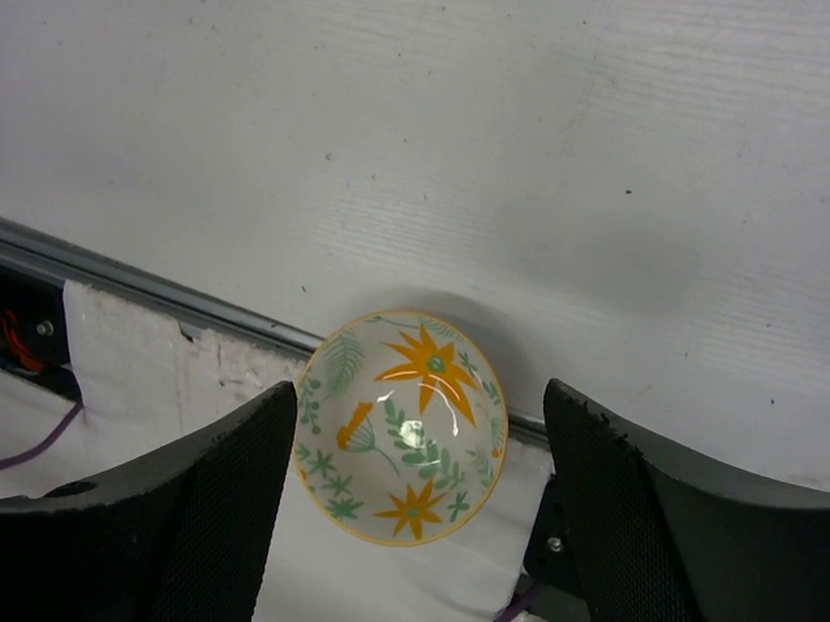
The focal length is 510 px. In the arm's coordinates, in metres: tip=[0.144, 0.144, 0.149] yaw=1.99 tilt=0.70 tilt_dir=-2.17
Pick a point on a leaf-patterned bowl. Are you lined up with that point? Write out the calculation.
Leaf-patterned bowl: at (402, 441)
Going straight down, the gripper lands at: (529, 282)
Gap right in the image ≈ -0.064 m
Gap up in the image ≈ -0.096 m
Image right, in the arm's axes = (cos(yaw), sin(yaw)) = (cos(1.99), sin(1.99)) = (-0.407, 0.913)
Image up, in the arm's axes = (-sin(yaw), cos(yaw)) = (-0.913, -0.407)
Move = gap right · image right + gap up · image up = -0.064 · (-0.407, 0.913) + (-0.096) · (-0.913, -0.407) = (0.114, -0.019) m
Target = tip + move = (0.144, 0.144) + (0.114, -0.019) = (0.258, 0.125) m
Length of the move = √(0.114² + (-0.019)²) = 0.116 m
Lined up (within 0.02 m)? 0.116 ≥ 0.02, so no
